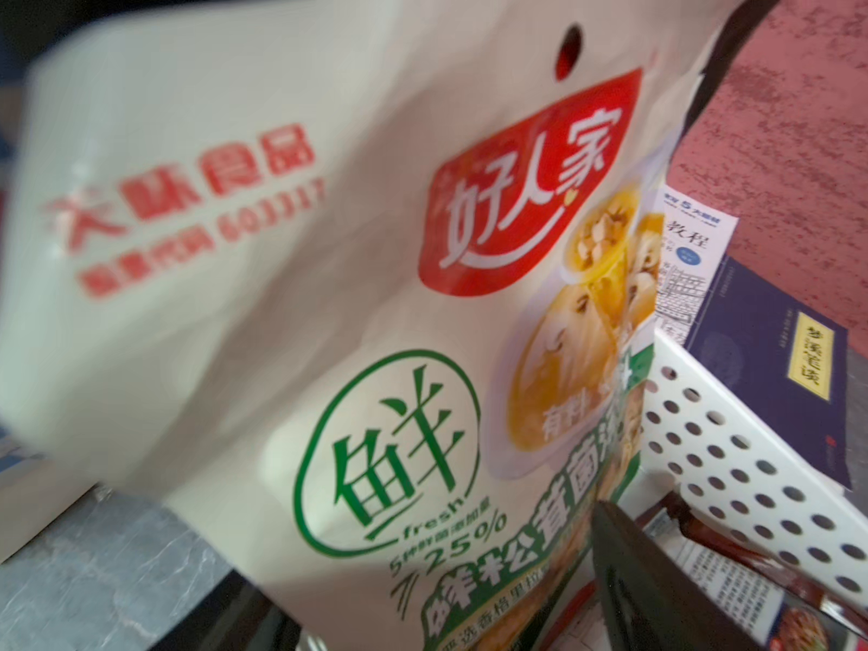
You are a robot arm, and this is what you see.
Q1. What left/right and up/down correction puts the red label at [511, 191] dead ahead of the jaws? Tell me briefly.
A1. 0.011m to the right and 0.077m up, roughly.

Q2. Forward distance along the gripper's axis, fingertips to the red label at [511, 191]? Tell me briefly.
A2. I'd say 0.010m.

